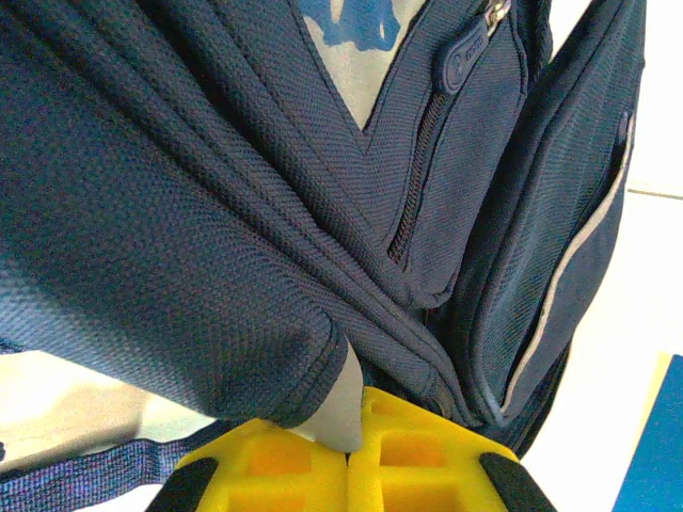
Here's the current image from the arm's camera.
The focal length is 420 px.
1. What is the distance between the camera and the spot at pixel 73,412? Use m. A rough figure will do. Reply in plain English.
From the viewpoint of this photo, the spot at pixel 73,412 is 0.15m away.
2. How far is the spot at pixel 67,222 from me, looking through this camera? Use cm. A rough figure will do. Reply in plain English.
Looking through the camera, the spot at pixel 67,222 is about 5cm away.
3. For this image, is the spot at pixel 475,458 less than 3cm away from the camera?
No.
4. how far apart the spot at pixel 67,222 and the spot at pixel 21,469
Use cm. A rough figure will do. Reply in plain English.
The estimated distance from the spot at pixel 21,469 to the spot at pixel 67,222 is 14cm.
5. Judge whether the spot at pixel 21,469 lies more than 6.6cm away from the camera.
Yes.
